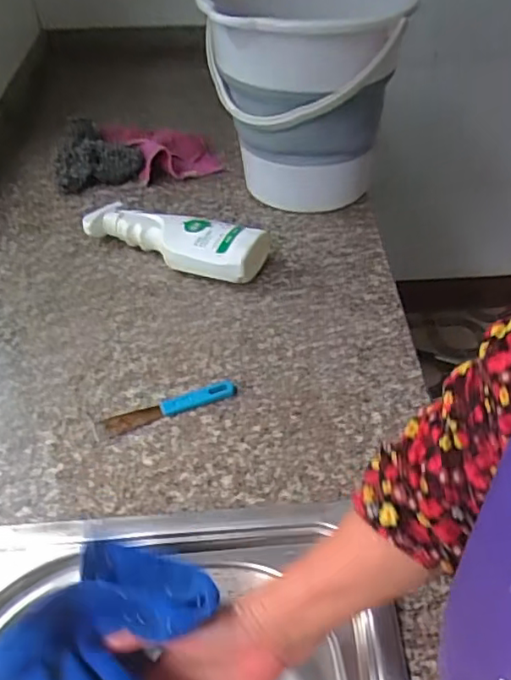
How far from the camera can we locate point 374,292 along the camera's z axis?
680 millimetres

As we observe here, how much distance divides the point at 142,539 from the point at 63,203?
50.1 cm

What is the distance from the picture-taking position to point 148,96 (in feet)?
3.81

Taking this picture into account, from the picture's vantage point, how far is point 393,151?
123.7 cm

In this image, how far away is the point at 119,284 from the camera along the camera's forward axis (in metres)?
0.70

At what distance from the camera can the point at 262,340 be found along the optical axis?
63.3 centimetres

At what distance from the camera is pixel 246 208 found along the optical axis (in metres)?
0.80

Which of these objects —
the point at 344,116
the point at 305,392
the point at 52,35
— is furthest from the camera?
the point at 52,35

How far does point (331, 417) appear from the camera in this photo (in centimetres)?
55.4

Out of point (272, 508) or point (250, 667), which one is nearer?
point (250, 667)

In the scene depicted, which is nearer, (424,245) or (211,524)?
(211,524)

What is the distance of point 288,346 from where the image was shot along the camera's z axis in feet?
2.06

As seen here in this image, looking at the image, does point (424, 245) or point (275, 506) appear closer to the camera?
point (275, 506)

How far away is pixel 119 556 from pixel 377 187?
1.12 meters

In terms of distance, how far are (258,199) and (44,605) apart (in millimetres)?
590

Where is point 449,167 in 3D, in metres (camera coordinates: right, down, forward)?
(0.429, -0.375, 1.302)

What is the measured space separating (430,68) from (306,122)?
1.622 ft

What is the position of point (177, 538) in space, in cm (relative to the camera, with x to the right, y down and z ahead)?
(-6.3, 16.1, 46.7)

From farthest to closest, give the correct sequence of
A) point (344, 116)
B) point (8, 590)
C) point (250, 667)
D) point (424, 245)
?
point (424, 245)
point (344, 116)
point (8, 590)
point (250, 667)

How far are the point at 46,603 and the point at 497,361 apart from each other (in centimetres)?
29.5

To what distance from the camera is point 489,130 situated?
48.10 inches

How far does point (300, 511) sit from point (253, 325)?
0.24m

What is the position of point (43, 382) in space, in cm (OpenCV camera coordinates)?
(-20.7, 4.4, 60.1)
